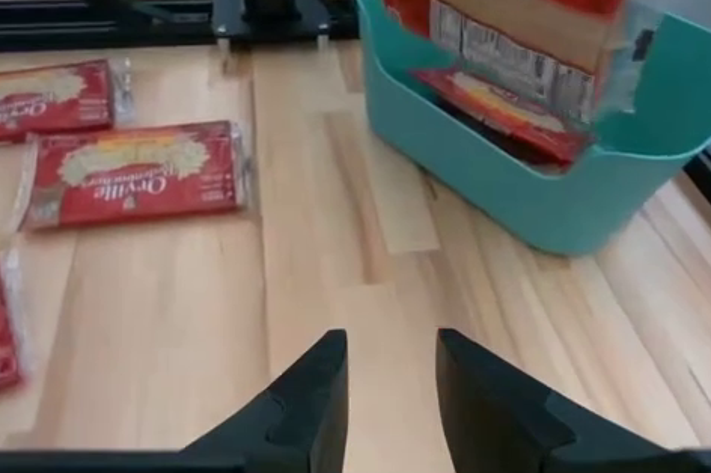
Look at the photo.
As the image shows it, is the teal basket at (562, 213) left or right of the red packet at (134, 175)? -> right
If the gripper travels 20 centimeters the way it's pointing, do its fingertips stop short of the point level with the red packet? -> yep
